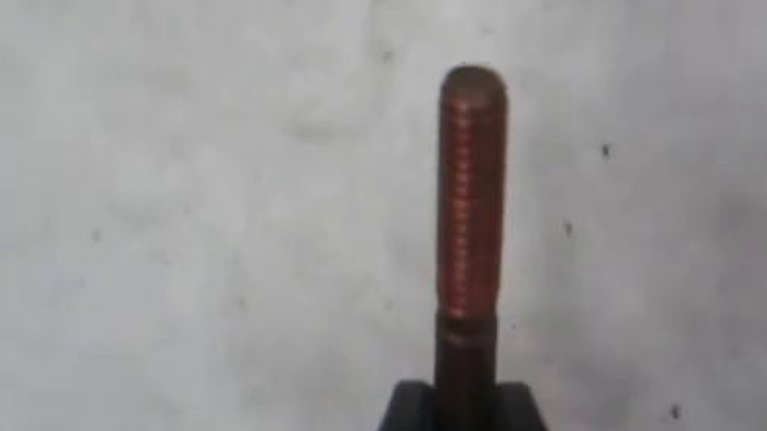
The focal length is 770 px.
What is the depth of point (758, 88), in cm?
12.2
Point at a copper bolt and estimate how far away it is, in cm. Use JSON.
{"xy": [474, 94], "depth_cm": 8.8}
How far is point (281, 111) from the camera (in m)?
0.13
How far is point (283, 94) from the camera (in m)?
0.13
